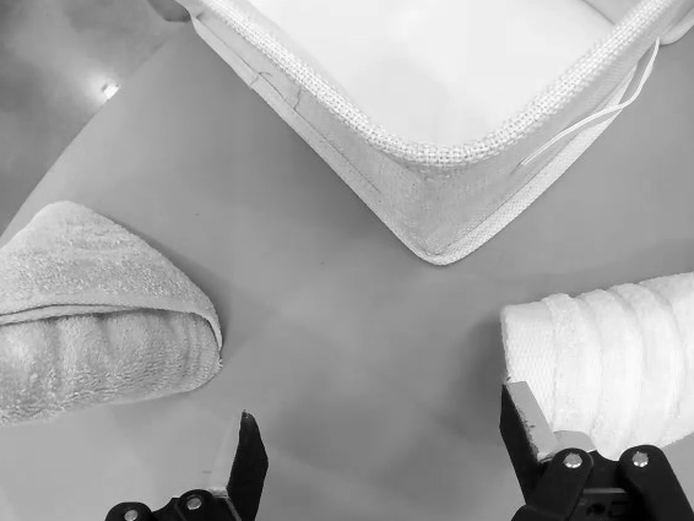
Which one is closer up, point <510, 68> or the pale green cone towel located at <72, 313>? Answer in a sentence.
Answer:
That's the pale green cone towel located at <72, 313>.
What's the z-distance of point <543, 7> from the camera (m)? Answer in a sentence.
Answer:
I'd say 0.250 m.
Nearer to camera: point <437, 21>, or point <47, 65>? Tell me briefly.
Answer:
Going with point <437, 21>.
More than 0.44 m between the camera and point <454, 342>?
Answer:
no
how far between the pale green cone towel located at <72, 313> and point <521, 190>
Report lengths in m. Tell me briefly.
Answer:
Roughly 0.224 m.
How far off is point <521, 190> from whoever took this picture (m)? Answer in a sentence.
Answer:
The depth is 0.228 m.
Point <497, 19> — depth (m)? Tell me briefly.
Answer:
Approximately 0.255 m.
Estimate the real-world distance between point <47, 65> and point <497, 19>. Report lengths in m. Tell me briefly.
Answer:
Around 2.092 m.
